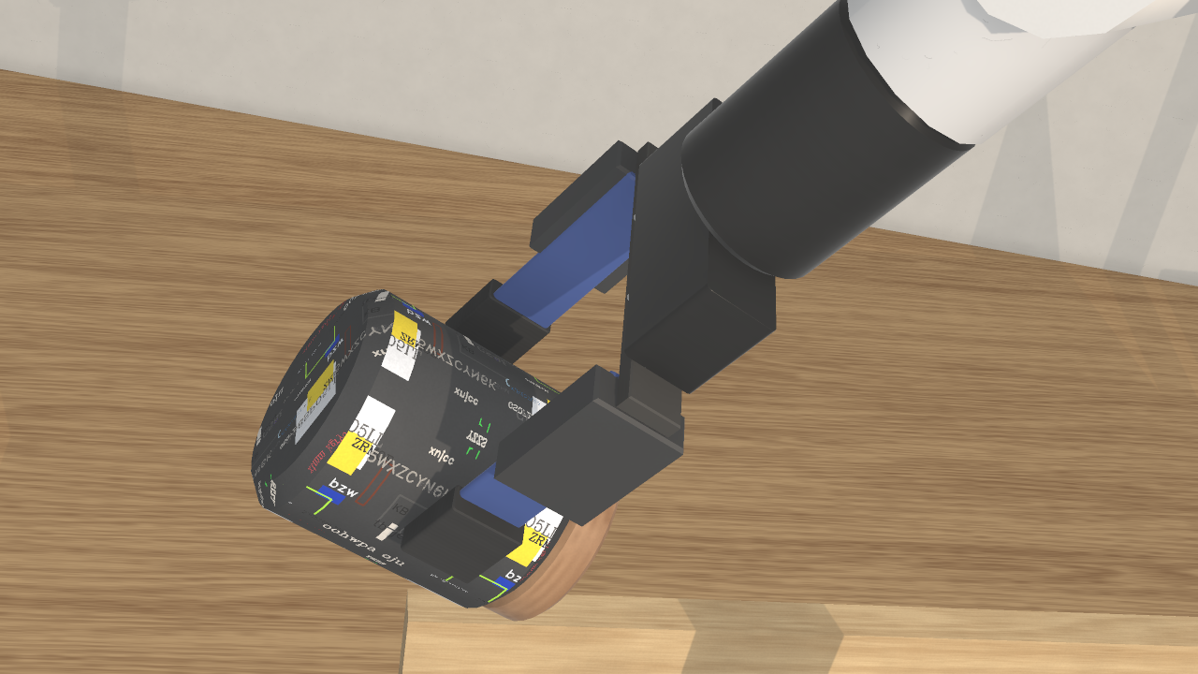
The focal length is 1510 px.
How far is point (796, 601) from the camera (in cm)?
240.0
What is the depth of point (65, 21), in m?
3.575
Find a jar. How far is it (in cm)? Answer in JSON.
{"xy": [407, 445], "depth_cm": 46.0}
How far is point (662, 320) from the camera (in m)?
0.398
